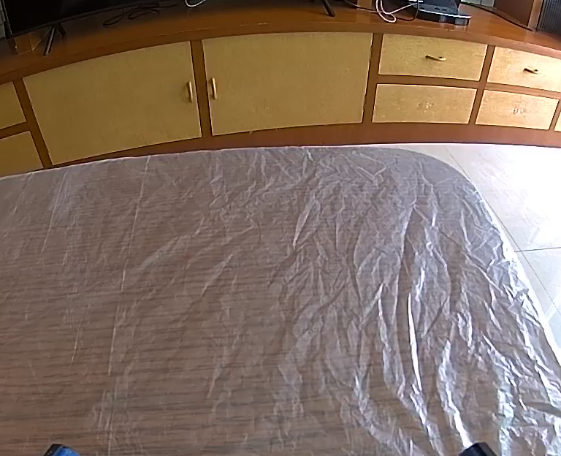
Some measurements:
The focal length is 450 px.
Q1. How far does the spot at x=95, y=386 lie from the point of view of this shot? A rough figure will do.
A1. The depth is 5 in.

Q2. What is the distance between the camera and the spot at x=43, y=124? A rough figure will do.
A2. It's roughly 53 in from the lens.

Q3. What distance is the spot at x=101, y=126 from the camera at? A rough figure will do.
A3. 56 in or so.

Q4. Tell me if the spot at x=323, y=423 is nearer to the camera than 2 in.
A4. no

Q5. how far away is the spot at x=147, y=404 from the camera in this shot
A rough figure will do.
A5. Estimated at 4 in.

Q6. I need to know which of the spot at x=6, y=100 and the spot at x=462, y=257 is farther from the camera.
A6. The spot at x=6, y=100 lies farther out.

